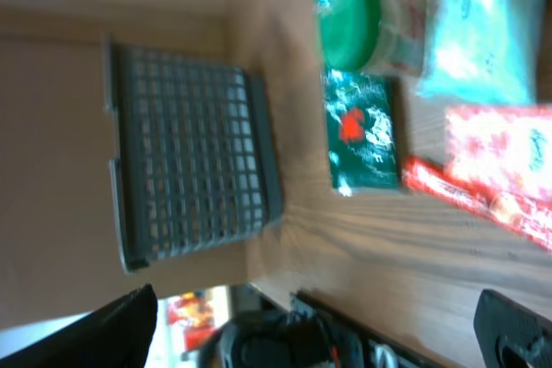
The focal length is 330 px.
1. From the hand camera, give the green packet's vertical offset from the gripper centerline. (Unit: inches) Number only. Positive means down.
-0.5
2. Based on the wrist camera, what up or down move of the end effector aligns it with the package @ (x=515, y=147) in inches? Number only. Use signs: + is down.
-0.3
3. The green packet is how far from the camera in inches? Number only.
14.0
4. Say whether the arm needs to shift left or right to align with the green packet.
right
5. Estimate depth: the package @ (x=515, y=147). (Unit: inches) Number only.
7.7
